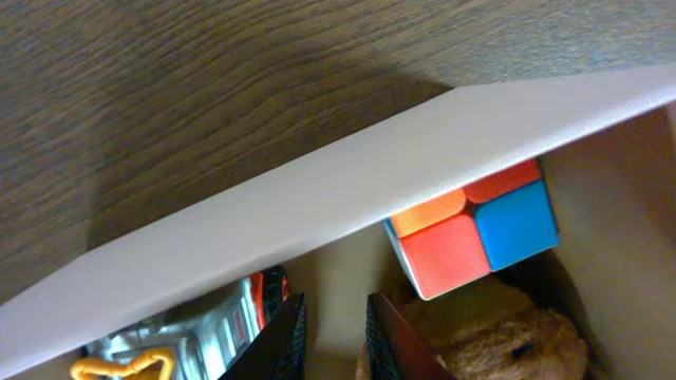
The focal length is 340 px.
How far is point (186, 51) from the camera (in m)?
0.139
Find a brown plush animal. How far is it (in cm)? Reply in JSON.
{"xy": [496, 338], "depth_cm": 11.0}
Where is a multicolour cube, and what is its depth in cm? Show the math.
Location: (482, 227)
Opposite edges: (400, 261), (548, 199)
Size in the image = √((548 - 400)² + (261 - 199)²) = 160 px
Physical size ≈ 4.9 cm
Distance = focal length × physical size / size in the image = 340 × 4.9 / 160 = 10.4 cm
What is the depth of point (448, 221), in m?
0.105
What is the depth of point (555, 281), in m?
0.127
